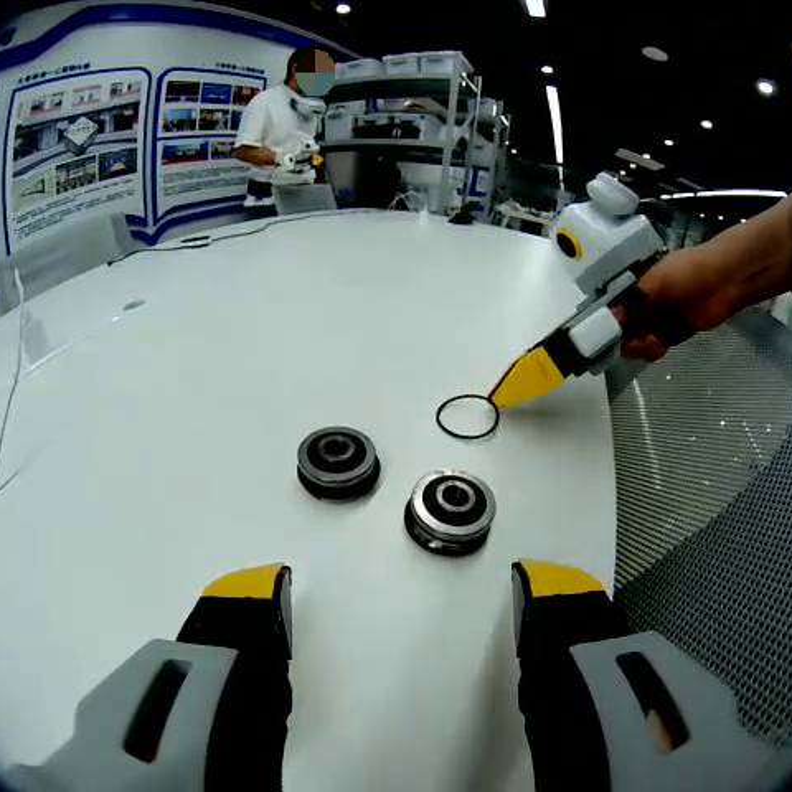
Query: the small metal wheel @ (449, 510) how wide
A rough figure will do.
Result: 39 mm
